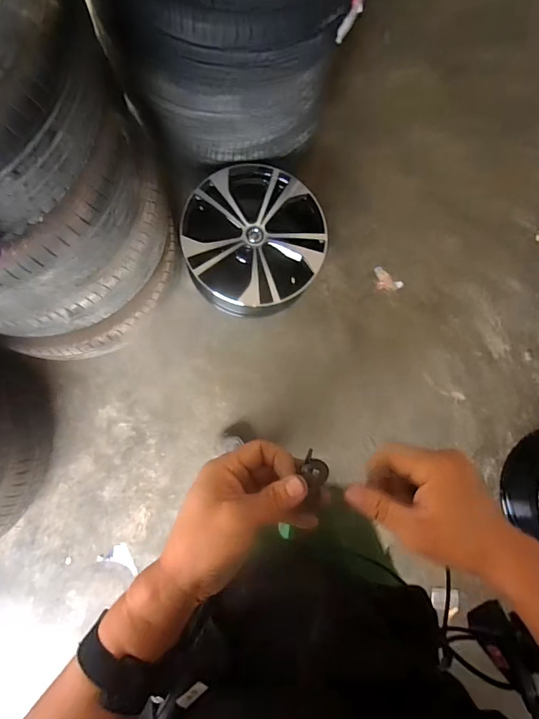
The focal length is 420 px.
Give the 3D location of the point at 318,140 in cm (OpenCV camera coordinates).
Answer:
(18.9, -84.5, 163.3)

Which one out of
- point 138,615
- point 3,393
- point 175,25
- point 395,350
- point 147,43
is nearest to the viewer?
point 138,615

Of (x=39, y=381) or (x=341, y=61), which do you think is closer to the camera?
(x=39, y=381)

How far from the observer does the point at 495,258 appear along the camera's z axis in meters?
1.624

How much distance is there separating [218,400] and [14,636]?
0.878 meters

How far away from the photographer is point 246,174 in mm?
1230

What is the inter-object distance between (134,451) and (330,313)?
30.33 inches

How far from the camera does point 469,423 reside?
4.601 feet

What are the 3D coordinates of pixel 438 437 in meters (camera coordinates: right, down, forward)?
(0.561, 0.259, 1.404)

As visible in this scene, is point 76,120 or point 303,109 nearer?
point 76,120

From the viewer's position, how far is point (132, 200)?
2.941ft

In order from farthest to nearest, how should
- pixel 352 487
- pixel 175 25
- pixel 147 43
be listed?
pixel 147 43 > pixel 175 25 > pixel 352 487

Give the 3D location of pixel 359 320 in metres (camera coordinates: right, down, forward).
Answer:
(0.303, -0.132, 1.426)

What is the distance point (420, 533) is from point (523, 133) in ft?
5.627

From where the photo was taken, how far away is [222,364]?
142.5 centimetres

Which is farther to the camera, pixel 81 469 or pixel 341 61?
pixel 341 61

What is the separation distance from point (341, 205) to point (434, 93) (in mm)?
532

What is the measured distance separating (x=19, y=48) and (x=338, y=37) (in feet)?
2.299

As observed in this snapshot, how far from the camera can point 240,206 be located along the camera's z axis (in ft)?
4.082

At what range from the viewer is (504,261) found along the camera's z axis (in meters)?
1.600

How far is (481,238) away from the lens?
164.7cm

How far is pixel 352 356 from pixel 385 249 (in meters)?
0.387

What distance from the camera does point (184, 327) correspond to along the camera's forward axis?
139.6 centimetres
